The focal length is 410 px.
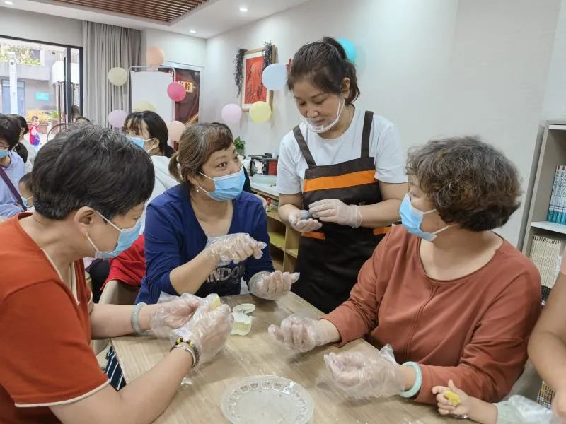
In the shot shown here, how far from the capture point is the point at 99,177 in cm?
93

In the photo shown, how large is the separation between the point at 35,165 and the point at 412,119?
123 inches

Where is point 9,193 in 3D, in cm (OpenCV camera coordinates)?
(-227, -16, 344)

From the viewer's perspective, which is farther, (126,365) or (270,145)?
(270,145)

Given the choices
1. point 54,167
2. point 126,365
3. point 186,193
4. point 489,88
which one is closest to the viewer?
point 54,167

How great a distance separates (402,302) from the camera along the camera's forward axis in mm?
1344

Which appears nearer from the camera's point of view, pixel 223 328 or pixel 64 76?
pixel 223 328

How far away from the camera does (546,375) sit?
108cm

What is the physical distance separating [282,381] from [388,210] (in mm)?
962

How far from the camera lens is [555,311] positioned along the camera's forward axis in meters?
1.14

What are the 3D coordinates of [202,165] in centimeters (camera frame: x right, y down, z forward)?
(-34, -20, 174)

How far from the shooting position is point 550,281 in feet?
7.87

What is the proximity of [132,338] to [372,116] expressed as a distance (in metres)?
1.34

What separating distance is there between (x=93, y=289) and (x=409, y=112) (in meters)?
2.84

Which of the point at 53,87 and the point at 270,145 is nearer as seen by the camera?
the point at 270,145

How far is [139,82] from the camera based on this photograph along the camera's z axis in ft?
21.6

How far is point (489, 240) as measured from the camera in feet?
4.14

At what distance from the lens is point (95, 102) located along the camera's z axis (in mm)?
6934

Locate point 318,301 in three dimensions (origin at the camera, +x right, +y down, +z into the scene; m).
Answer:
(0.17, 0.42, 1.96)

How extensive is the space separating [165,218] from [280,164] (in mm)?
664

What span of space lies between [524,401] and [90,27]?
296 inches

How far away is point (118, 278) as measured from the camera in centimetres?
199

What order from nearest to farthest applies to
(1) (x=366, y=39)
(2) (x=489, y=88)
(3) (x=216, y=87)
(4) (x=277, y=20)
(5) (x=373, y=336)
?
(5) (x=373, y=336) → (2) (x=489, y=88) → (1) (x=366, y=39) → (4) (x=277, y=20) → (3) (x=216, y=87)
